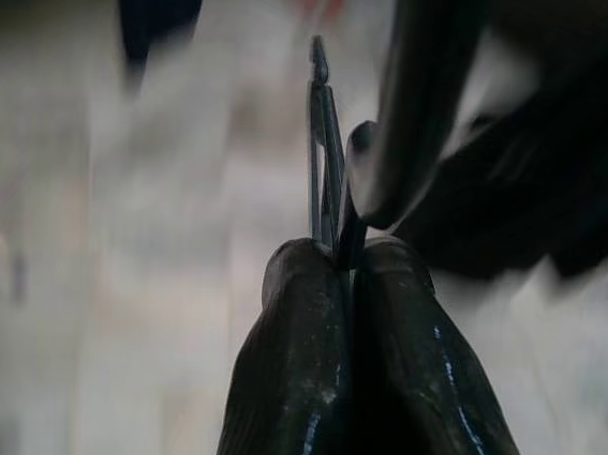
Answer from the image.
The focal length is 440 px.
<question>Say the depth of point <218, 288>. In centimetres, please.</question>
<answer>That's 84.5 cm.</answer>
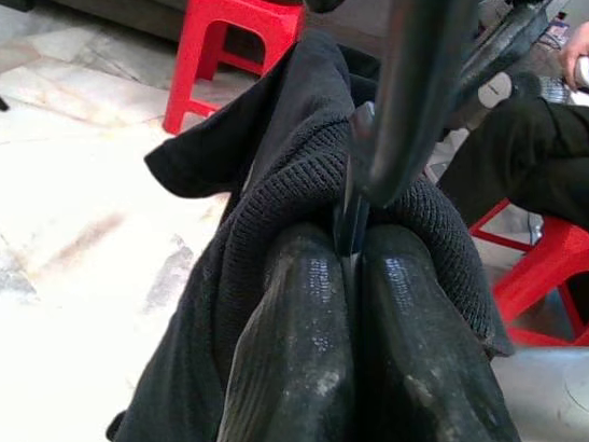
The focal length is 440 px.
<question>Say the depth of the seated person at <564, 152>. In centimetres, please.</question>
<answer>That's 84.4 cm.</answer>
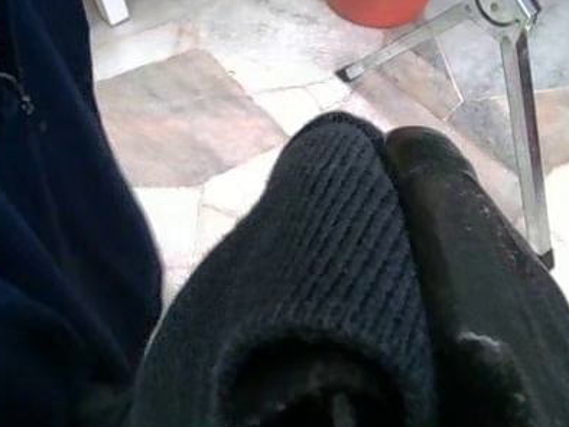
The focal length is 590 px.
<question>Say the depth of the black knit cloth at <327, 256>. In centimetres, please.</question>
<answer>That's 6.0 cm.</answer>
